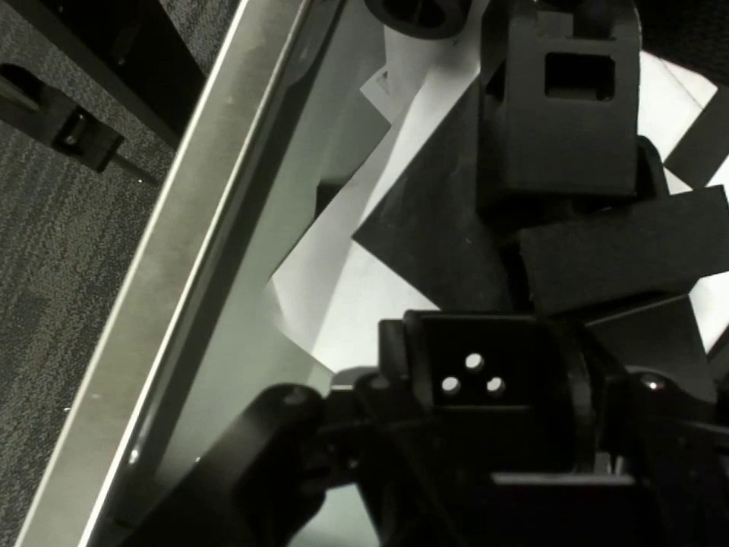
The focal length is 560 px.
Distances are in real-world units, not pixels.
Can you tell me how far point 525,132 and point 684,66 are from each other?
0.336ft

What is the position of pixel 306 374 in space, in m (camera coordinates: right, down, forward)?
(-0.023, 0.040, 0.219)

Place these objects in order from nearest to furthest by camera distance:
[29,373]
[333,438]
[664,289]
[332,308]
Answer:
[333,438] < [664,289] < [332,308] < [29,373]

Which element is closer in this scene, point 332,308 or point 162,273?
point 162,273

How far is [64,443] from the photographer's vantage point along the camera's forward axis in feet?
0.475

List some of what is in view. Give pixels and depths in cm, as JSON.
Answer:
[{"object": "flat bar", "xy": [632, 247], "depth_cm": 19.0}]

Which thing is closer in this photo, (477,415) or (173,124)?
(477,415)

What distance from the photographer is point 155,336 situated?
5.78 inches

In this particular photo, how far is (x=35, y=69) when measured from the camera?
91.1 cm

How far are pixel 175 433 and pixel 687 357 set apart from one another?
186 millimetres

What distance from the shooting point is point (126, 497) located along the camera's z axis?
0.705ft

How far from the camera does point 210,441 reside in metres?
0.217

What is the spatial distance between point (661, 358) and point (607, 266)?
35 millimetres

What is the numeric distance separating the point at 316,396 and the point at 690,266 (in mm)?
145

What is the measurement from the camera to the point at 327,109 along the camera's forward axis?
0.738 feet

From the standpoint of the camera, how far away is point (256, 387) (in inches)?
8.60

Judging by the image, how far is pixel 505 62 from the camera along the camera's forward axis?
7.45 inches

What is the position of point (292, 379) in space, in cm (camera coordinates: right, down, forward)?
(-2.8, 4.2, 21.9)
